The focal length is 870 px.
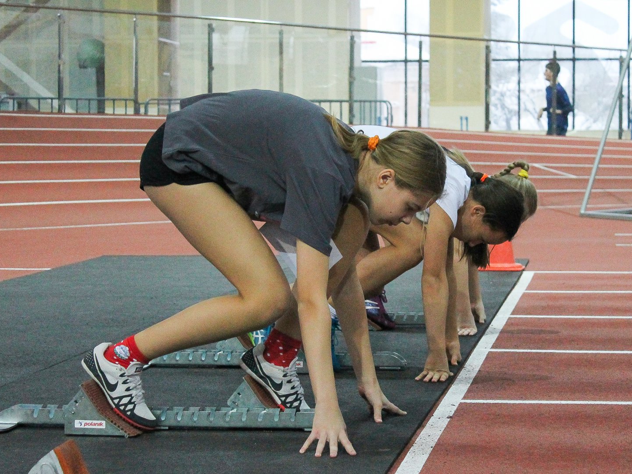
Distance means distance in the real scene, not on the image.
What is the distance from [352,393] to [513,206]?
2.91 feet

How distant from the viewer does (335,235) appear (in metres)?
2.51

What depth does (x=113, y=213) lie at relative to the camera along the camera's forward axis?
10269mm

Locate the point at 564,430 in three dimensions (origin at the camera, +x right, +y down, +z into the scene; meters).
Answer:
(0.73, 0.57, 2.54)

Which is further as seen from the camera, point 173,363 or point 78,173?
point 78,173

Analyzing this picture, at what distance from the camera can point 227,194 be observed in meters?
2.43

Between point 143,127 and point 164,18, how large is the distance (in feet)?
5.39

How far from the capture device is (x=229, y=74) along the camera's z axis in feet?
42.4

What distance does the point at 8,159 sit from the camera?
11157 mm

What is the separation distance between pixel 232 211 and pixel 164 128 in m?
0.32

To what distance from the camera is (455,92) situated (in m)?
14.4

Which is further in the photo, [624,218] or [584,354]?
[624,218]

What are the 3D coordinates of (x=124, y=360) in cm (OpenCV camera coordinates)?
(-54, 35, 246)

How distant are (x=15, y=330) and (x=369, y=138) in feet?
7.67

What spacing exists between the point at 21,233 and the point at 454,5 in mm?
14864

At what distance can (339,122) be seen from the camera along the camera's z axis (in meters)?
2.39

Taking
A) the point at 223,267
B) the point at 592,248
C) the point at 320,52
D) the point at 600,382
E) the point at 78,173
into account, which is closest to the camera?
the point at 223,267

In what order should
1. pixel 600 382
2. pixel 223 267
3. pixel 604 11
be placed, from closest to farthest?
1. pixel 223 267
2. pixel 600 382
3. pixel 604 11

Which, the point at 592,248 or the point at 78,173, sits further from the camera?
the point at 78,173

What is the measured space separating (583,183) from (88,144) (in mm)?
7476

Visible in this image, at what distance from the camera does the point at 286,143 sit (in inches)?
89.9

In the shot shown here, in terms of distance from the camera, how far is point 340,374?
10.7ft

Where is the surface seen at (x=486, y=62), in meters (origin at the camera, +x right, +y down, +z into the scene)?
(2.88, -2.95, 14.68)
